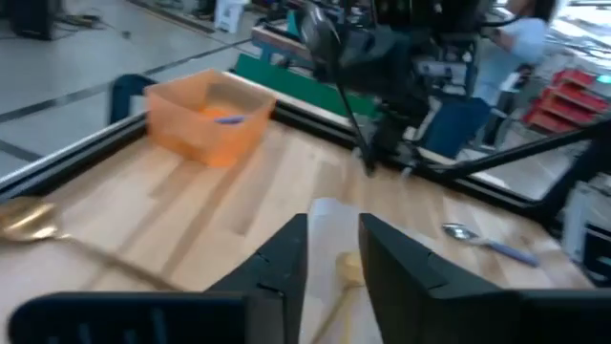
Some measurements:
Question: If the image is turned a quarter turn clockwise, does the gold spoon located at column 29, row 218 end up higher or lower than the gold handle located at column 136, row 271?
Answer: higher

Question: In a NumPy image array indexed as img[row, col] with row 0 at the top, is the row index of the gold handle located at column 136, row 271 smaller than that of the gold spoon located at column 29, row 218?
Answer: no

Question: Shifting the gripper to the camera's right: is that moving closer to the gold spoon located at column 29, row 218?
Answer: no

